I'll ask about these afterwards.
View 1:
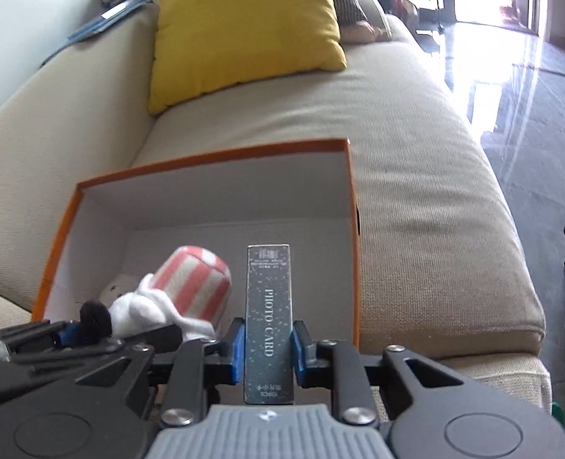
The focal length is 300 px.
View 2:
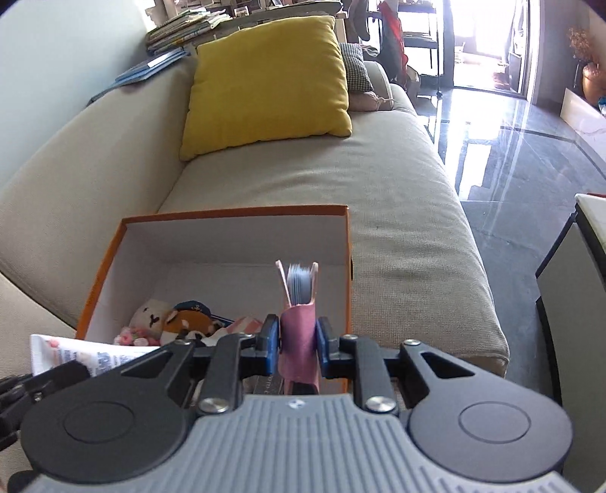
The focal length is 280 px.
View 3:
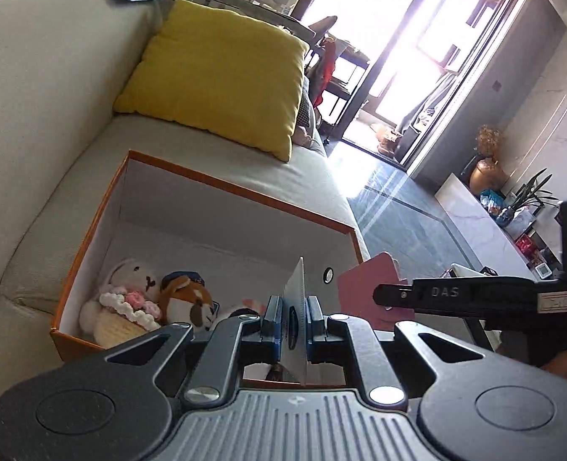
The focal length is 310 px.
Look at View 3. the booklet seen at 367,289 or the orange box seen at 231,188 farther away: orange box
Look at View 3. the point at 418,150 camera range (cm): 266.7
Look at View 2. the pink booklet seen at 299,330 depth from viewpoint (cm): 12.3
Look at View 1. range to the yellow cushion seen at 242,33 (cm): 53.2
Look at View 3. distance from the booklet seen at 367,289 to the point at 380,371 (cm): 15.0
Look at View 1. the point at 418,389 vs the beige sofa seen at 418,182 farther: beige sofa seen at 418,182
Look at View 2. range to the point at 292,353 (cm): 12.1
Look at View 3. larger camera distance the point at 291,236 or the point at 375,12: point at 375,12
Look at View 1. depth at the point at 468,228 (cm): 30.2
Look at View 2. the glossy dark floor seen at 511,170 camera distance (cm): 113.2
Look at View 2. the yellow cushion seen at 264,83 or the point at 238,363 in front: point at 238,363
